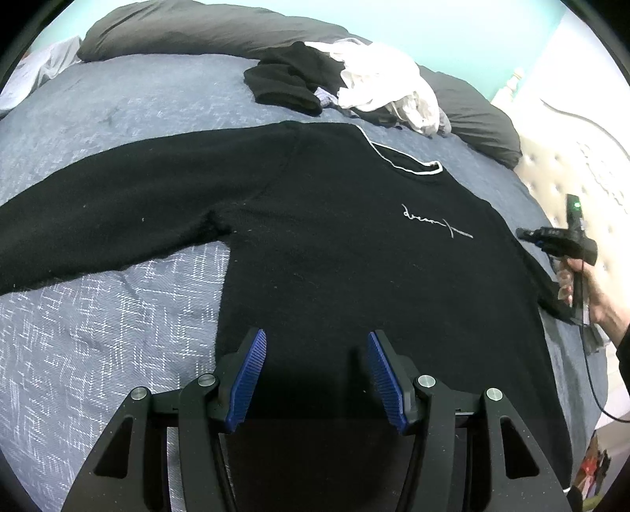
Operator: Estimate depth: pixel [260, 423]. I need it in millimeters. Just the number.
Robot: 103
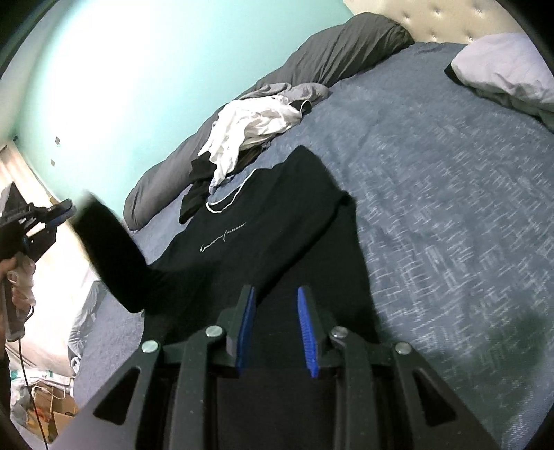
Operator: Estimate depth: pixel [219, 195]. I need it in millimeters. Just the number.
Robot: 555
